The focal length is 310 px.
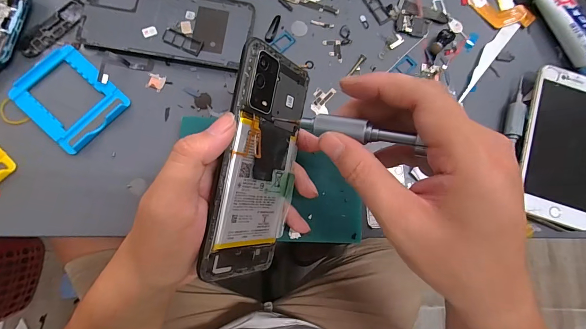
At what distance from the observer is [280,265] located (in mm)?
987

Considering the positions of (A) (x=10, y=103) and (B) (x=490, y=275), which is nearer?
(B) (x=490, y=275)

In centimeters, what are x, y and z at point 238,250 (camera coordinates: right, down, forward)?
(-3.9, 6.0, 21.7)

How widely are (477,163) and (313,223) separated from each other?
0.505ft

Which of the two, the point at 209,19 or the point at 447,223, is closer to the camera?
the point at 447,223

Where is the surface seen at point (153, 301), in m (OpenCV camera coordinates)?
(-0.098, 0.096, 0.216)

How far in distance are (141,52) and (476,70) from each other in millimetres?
339

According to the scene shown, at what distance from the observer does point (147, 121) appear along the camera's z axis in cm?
29.2

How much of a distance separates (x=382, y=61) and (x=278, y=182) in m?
0.180

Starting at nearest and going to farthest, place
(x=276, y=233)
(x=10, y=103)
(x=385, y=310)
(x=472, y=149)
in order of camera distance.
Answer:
(x=472, y=149), (x=276, y=233), (x=10, y=103), (x=385, y=310)

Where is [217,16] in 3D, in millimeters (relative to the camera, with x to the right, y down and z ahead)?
(-76, -148, 309)

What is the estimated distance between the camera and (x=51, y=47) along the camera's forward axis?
29.0 centimetres

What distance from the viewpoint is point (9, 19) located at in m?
0.277

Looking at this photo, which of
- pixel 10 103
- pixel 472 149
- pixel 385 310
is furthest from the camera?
pixel 385 310

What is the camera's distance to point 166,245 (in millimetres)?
177

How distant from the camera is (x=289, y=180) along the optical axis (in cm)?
25.1

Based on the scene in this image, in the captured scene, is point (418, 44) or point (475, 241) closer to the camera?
point (475, 241)

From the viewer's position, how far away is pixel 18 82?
27.8cm

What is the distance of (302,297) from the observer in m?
0.537

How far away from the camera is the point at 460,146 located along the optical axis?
0.150 meters

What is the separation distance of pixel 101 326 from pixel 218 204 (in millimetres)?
125

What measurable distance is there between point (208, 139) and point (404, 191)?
4.58 inches

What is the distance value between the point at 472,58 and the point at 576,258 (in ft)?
4.005
